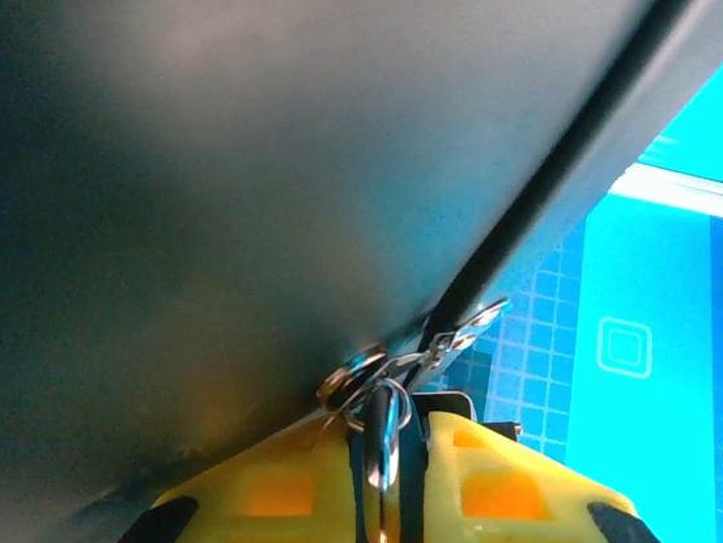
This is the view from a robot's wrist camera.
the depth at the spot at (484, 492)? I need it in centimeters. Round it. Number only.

7

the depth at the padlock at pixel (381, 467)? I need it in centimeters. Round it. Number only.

6

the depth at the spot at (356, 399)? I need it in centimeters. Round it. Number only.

8

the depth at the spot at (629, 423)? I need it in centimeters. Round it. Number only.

66

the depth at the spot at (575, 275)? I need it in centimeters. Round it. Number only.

72

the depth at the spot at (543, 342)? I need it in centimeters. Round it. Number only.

69

